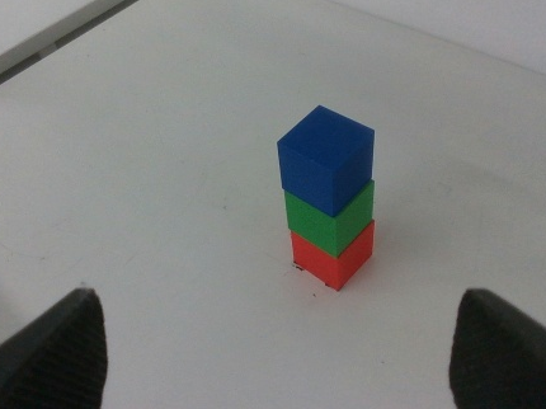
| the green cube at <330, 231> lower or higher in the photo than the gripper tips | higher |
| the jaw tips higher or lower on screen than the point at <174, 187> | lower |
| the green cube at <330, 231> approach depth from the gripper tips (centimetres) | 29.1 |
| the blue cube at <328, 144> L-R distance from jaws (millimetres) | right by 50 |
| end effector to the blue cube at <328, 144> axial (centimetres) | 28.2 |
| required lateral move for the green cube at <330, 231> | right |
